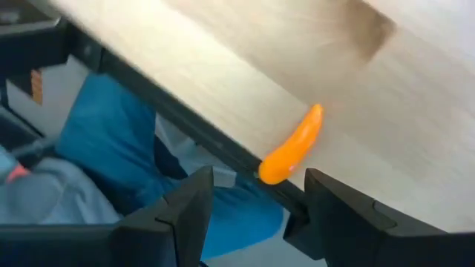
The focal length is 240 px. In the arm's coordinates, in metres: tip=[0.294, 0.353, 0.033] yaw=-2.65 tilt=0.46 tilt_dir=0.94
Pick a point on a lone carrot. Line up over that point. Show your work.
Lone carrot: at (292, 145)
Going straight down, the gripper lands at: (277, 148)
Gap right in the picture ≈ 0.007 m
Gap up in the picture ≈ 0.002 m
Picture right, in the arm's axes = (cos(yaw), sin(yaw)) = (cos(-2.65), sin(-2.65)) = (-0.882, -0.472)
Picture up, in the arm's axes = (-sin(yaw), cos(yaw)) = (0.472, -0.882)
Move = gap right × picture right + gap up × picture up = 0.007 × (-0.882, -0.472) + 0.002 × (0.472, -0.882) = (-0.005, -0.005) m
New position = tip + move = (0.294, 0.353) + (-0.005, -0.005) = (0.289, 0.348) m
Distance to move = √((-0.005)² + (-0.005)²) = 0.007 m
Lined up before the move (within 0.02 m)? 0.007 < 0.02, so yes
